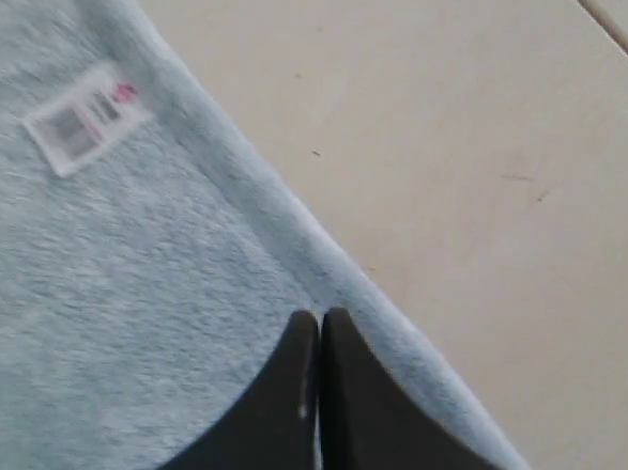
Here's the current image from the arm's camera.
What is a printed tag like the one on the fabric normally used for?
giving product information
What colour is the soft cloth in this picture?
The cloth is a pale greyish blue.
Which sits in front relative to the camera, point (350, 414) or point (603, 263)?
point (350, 414)
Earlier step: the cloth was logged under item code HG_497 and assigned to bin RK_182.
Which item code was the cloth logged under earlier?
HG_497
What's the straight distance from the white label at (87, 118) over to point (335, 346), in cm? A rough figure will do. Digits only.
20
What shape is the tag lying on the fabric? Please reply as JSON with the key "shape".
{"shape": "rectangular"}
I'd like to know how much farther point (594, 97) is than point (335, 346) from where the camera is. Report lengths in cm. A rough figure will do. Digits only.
12
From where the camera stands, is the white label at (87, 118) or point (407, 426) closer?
point (407, 426)
